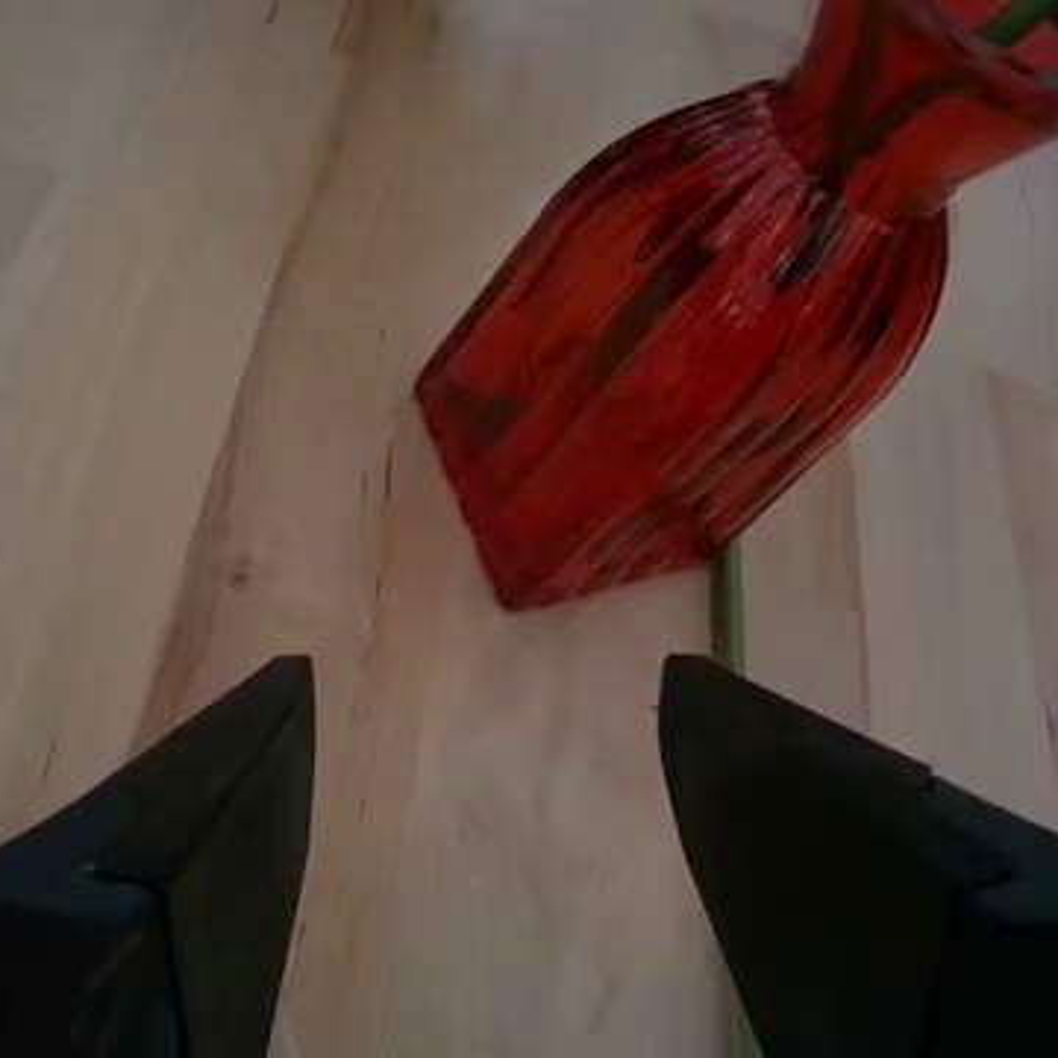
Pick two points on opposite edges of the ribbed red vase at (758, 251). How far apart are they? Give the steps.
Actual span ≈ 5.0 cm
Edge pixels: (636, 129), (892, 385)
Span in pixels = √((892 − 636)² + (385 − 129)²) = 362 px
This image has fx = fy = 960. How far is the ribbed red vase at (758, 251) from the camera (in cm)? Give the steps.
Depth = focal length × actual span ÷ span in pixels = 960 × 5.0 ÷ 362 = 13.3 cm
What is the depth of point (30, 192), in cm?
18.4
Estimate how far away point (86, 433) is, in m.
0.17
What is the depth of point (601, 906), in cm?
15.7
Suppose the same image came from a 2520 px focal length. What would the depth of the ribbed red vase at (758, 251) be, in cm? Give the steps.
Depth = focal length × actual span ÷ span in pixels = 2520 × 5.0 ÷ 362 = 34.8 cm
